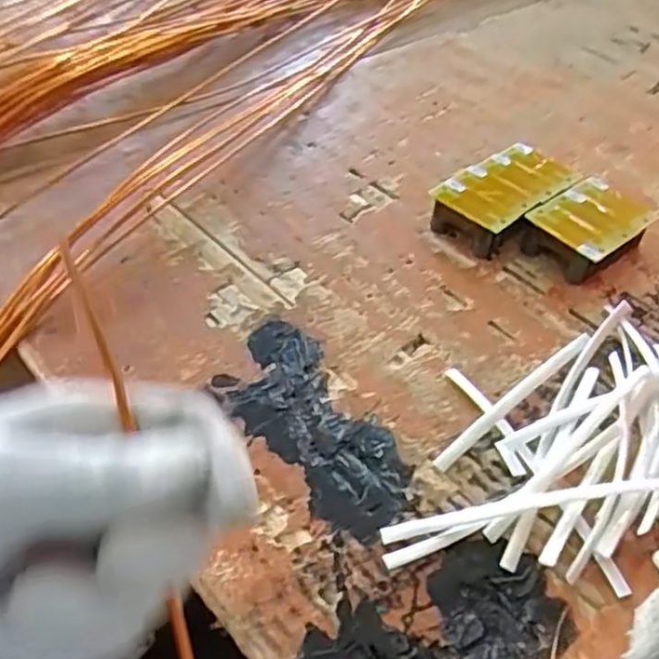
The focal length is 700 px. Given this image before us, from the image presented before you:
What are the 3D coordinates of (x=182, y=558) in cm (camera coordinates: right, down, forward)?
(-4.8, 7.6, 23.1)

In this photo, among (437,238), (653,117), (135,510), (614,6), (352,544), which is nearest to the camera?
(135,510)

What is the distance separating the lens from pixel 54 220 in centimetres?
58.1

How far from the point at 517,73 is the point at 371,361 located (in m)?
0.504

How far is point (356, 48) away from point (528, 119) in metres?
0.228

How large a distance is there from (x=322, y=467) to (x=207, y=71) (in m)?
0.537

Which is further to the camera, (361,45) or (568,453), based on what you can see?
(361,45)

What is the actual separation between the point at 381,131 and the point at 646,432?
40.8 cm

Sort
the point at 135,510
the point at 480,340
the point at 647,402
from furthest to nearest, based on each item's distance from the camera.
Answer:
1. the point at 480,340
2. the point at 647,402
3. the point at 135,510

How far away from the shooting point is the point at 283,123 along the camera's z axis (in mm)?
696

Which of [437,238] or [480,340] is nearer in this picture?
[480,340]

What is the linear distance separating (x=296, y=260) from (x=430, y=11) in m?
0.550

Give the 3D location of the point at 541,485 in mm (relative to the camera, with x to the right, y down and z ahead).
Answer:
(124, 91, 405)

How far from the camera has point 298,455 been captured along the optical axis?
0.429 metres

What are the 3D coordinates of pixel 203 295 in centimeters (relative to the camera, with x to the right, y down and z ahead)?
(-9.4, -2.5, 52.4)

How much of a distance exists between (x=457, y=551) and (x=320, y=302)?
0.215 meters

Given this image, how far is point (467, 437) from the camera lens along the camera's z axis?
436 millimetres

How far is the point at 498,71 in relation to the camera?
821mm

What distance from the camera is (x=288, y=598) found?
1.208 ft

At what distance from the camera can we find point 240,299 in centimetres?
52.6

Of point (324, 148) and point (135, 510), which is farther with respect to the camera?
point (324, 148)

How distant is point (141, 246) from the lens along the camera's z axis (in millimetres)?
561

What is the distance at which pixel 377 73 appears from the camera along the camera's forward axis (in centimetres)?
80.3
